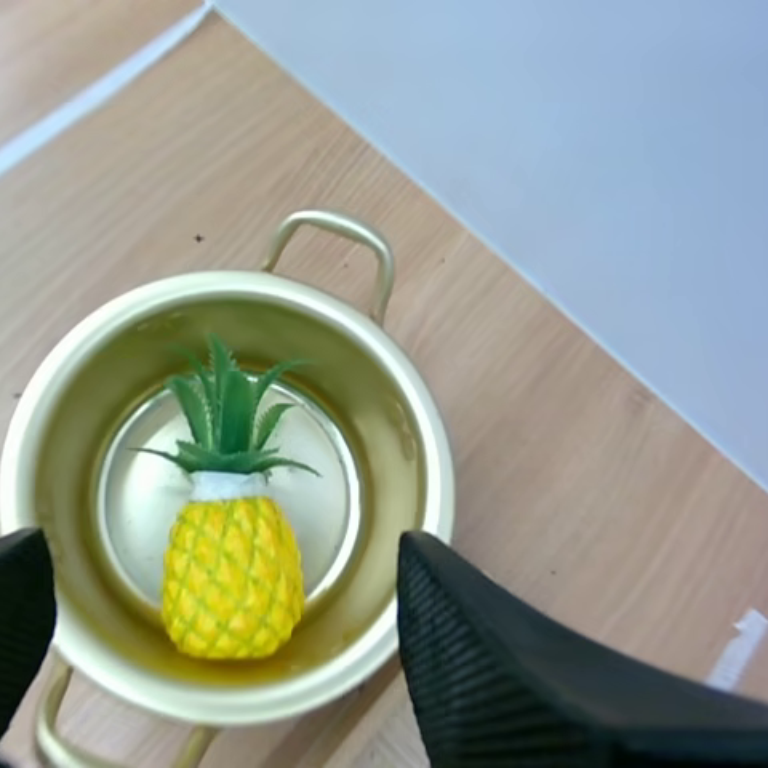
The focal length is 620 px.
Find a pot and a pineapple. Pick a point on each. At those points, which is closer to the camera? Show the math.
Pot: at (104, 500), depth ≈ 27.8 cm
Pineapple: at (232, 560), depth ≈ 23.3 cm
Compare the depths: 23.3 < 27.8
Answer: pineapple
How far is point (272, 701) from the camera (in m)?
0.206
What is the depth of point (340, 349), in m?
0.256
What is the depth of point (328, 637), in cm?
23.5
